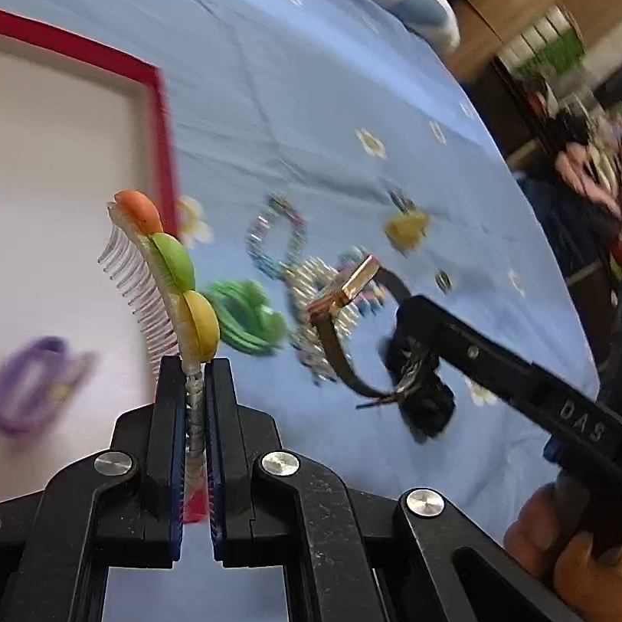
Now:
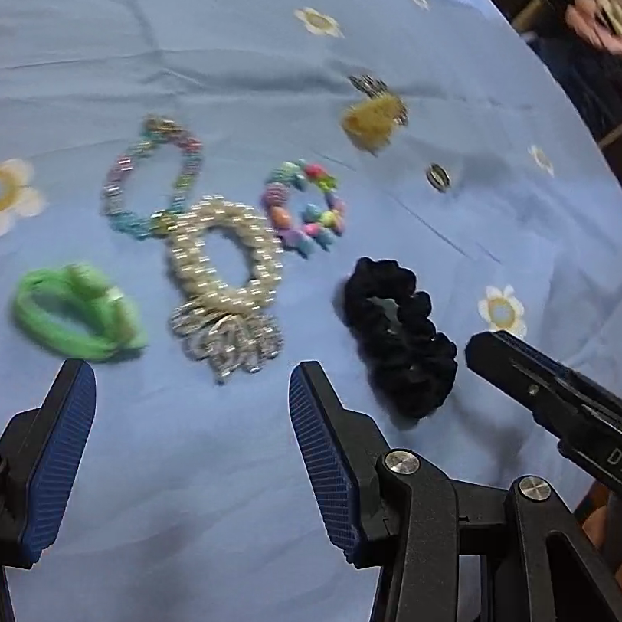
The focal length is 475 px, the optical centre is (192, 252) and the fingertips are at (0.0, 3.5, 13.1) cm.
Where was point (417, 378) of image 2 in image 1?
[431, 406]
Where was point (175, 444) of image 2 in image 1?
[292, 420]
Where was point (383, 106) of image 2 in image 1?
[417, 220]
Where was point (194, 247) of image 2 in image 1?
[308, 289]
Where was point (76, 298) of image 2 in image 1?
[246, 305]
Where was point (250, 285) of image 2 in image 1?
[339, 323]
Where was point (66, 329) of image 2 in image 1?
[237, 326]
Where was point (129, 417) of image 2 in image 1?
[266, 396]
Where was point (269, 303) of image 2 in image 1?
[347, 339]
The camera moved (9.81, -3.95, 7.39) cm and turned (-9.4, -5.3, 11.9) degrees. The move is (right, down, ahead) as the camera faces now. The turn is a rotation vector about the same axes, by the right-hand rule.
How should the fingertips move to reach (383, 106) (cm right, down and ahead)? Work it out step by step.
In image 1: (417, 220)
Lens distortion: too large to triangulate
Depth ≈ 30.2 cm
Right of the camera ≈ 13.4 cm
Down from the camera ≈ -10.3 cm
Offset = (right, down, depth) - fingertips = (13.4, -10.3, 30.2) - (0.0, 3.5, 13.1) = (13.4, -13.8, 17.1) cm
Would the fingertips close on that exact spot? no
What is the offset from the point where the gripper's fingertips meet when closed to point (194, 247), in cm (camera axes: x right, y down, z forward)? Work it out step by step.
In image 1: (308, 289)
Lens distortion: small
Without the rotation = (308, 289) rotated by (9.4, 5.3, -11.9) degrees = (353, 181)
Disparity in x = 353 - 194 = 159 px
Pixels from centre = 353 - 192 = 161 px
Depth = (focal length · move right - pixels from centre · move ahead) / disparity = (475 · 9.81 - 161 · 7.39) / 159 = (4659.75 - 1189.79) / 159 = 3469.96 / 159 = 21.8 cm
Right of the camera = (x - centre x) · depth / focal length = (194 - 192) · 21.8 / 475 = 0.1 cm
Down from the camera = (y - centre y) · depth / focal length = (247 - 252) · 21.8 / 475 = -0.2 cm
Offset = (right, down, depth) - fingertips = (0.1, -0.2, 21.8) - (0.0, 3.5, 13.1) = (0.1, -3.7, 8.7) cm
Would the fingertips close on that exact spot? no
